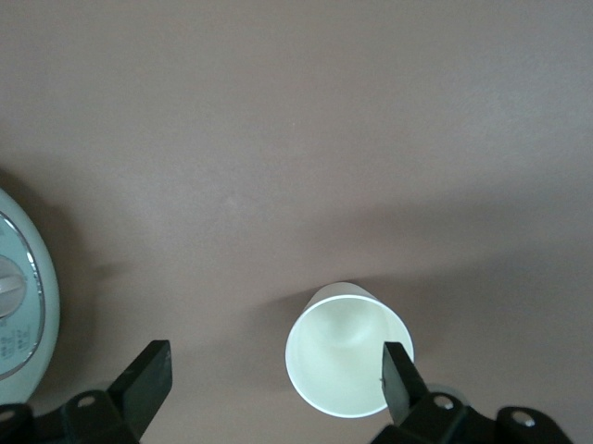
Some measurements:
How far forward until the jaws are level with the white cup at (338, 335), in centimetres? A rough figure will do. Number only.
13

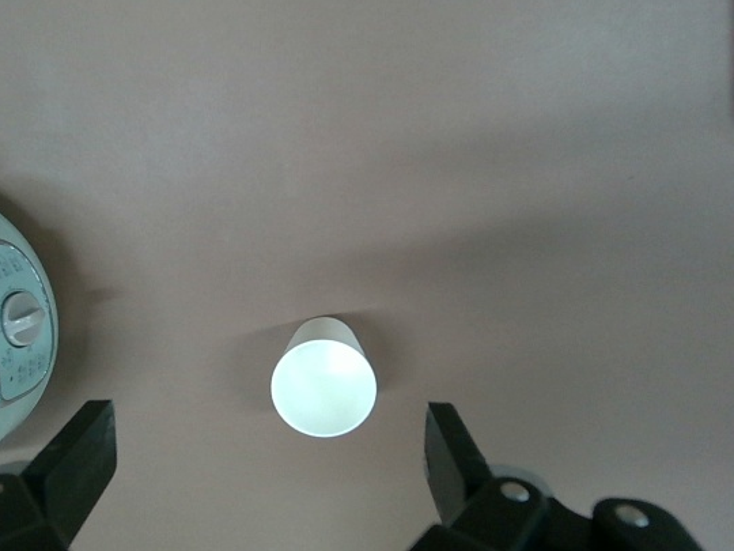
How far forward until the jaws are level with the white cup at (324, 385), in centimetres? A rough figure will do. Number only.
21

